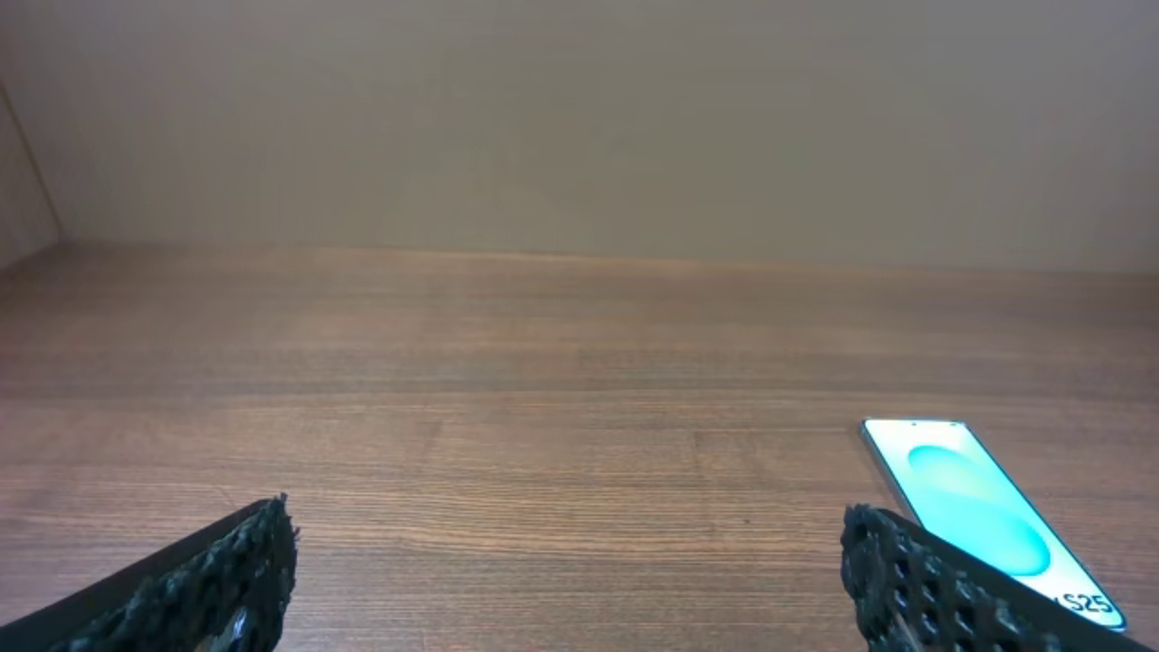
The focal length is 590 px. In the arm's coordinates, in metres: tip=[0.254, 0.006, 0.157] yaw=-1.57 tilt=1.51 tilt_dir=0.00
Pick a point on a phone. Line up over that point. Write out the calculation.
Phone: pixel (967, 504)
Spot straight below the gripper: below the picture
Error right in the picture: about 0.221 m
Error up in the picture: about 0.167 m
Picture right, in the arm's axes = (cos(yaw), sin(yaw)) = (cos(-1.57), sin(-1.57)) = (0.001, -1.000)
Picture up, in the arm's axes = (-sin(yaw), cos(yaw)) = (1.000, 0.001)
Move = error right * picture right + error up * picture up = 0.221 * (0.001, -1.000) + 0.167 * (1.000, 0.001) = (0.167, -0.221) m
New position = tip + move = (0.254, 0.006) + (0.167, -0.221) = (0.421, -0.215) m
Length of the move = sqrt(0.167^2 + (-0.221)^2) = 0.277 m
Lined up before moving (within 0.02 m)? 0.277 >= 0.02, so no
